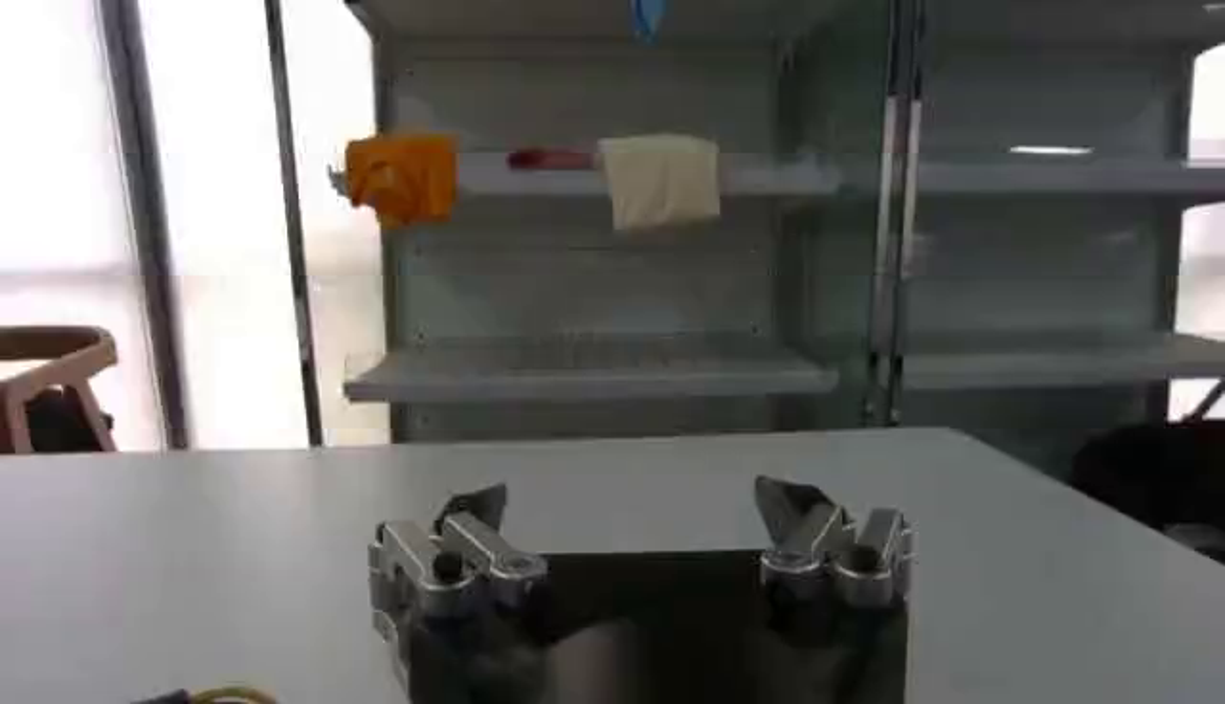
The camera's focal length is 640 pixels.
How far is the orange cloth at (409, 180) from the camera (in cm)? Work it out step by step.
Real span ≈ 18.2 cm
Edges: (348, 183), (455, 178)
Span in pixels = √((455 − 348)² + (183 − 178)²) = 107 px
Distance = focal length × real span ÷ span in pixels = 640 × 18.2 ÷ 107 = 108.9 cm
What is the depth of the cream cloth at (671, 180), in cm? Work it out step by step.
Real span ≈ 19.5 cm
Edges: (606, 185), (717, 177)
Span in pixels = √((717 − 606)² + (185 − 177)²) = 111 px
Distance = focal length × real span ÷ span in pixels = 640 × 19.5 ÷ 111 = 112.4 cm
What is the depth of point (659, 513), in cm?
46.0
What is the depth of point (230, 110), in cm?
161.4
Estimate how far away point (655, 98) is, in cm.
145.8
